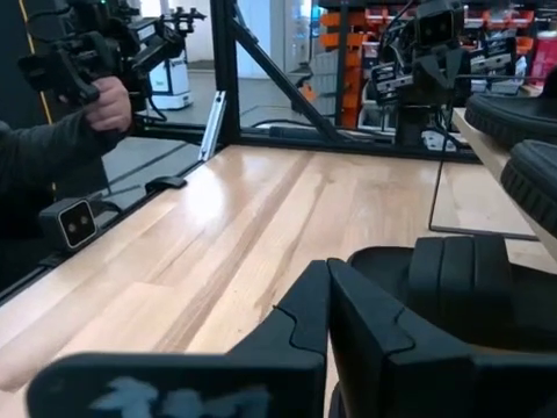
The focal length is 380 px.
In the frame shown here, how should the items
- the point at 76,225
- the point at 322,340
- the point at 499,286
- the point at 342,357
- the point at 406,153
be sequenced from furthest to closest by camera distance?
the point at 406,153 > the point at 76,225 > the point at 499,286 > the point at 342,357 > the point at 322,340

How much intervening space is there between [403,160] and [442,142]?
0.082 meters

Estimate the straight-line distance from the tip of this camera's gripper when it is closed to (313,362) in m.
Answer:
0.076

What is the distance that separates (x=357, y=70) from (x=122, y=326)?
2.425 m

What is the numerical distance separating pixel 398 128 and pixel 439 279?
0.462 metres

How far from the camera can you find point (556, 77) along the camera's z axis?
289 mm

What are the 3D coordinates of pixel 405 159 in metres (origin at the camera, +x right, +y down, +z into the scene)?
(0.260, -0.101, 0.756)

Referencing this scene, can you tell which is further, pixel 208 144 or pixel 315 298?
pixel 208 144

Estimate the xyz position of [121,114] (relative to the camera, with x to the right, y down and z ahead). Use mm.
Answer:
(-226, -136, 541)

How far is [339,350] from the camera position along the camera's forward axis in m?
0.085

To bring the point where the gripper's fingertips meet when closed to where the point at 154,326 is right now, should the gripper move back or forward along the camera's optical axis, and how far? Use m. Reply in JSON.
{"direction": "forward", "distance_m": 0.253}

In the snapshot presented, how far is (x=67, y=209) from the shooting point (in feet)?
1.567

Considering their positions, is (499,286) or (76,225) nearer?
(499,286)

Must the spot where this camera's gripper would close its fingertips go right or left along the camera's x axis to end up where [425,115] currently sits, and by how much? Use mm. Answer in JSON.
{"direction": "right", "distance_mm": 259}

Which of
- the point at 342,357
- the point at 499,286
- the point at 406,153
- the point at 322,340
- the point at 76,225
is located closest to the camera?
the point at 322,340

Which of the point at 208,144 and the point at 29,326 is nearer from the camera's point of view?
the point at 29,326

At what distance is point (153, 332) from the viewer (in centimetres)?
35.6

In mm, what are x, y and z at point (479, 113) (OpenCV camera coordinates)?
(160, -76, 291)

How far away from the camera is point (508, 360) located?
0.033 metres

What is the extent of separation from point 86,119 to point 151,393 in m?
0.579

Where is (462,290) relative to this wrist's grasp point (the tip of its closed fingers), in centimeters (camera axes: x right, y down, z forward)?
(14.4, 5.1, 20.4)

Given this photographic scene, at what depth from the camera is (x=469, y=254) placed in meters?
0.357

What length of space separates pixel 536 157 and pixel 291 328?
151 mm

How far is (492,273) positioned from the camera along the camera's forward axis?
33.0cm

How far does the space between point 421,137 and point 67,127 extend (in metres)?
0.619

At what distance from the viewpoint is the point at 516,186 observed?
6.40 inches

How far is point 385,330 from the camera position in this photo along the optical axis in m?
0.063
